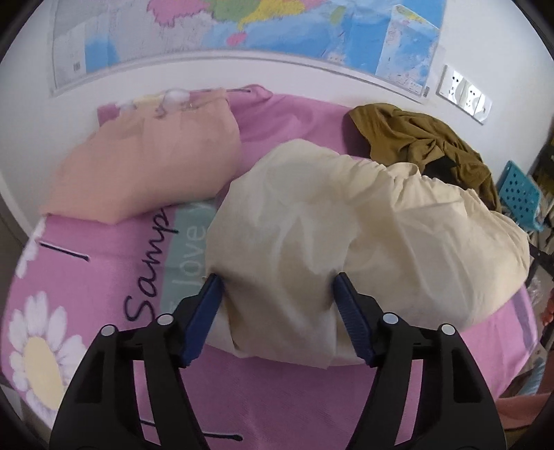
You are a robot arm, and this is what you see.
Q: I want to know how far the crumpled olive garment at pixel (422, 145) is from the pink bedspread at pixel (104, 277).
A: 0.510 m
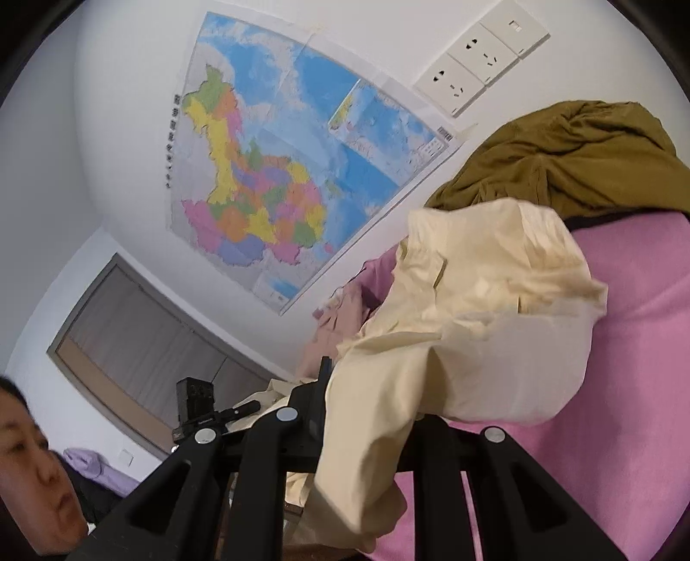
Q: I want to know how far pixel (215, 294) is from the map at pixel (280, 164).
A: 0.887 m
